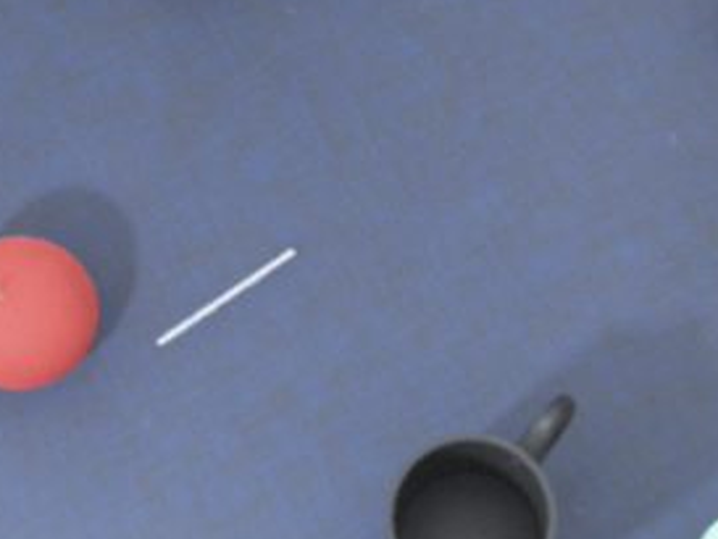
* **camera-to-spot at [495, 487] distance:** 69.2cm.
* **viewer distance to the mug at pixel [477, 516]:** 68.9cm.
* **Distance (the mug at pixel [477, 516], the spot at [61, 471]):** 19.2cm.
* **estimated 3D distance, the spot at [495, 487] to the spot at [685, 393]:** 9.8cm.
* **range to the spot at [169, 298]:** 73.0cm.
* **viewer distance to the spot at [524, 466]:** 61.0cm.
